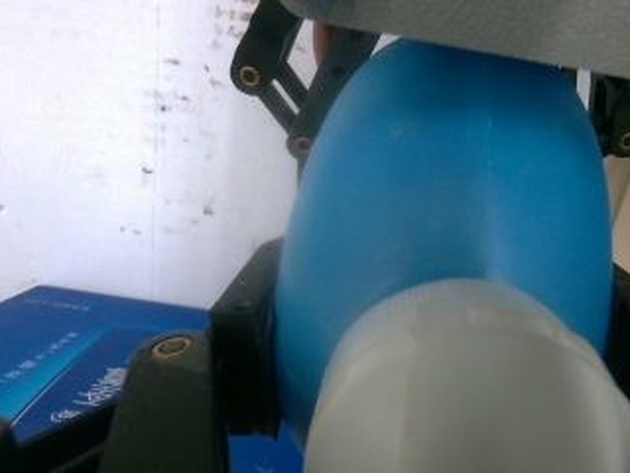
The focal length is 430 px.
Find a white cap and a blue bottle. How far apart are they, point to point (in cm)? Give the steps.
White cap: pixel (467, 389), depth ≈ 5.0 cm
Blue bottle: pixel (453, 186), depth ≈ 6.8 cm
Offset across the image ≈ 2.6 cm
Depth offset = 6.8 − 5.0 = 1.8 cm
Total distance = √(offset across the image² + depth offset²) = √(2.6² + 1.8²) = 3.2 cm
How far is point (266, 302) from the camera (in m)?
0.08
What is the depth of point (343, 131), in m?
0.08
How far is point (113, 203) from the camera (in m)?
0.31
